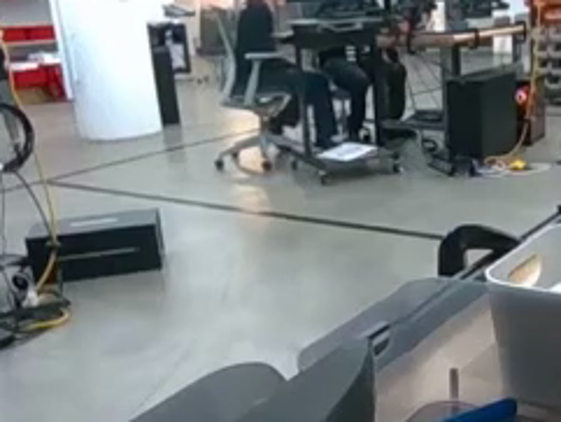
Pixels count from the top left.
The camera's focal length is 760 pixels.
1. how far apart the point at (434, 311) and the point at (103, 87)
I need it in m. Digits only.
4.29
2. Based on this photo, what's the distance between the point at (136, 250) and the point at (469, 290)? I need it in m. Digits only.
2.52
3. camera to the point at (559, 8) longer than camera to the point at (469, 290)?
yep
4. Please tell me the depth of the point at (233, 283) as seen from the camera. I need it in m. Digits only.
2.50
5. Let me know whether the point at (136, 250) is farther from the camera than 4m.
nope
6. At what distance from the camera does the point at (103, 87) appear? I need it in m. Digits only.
4.54
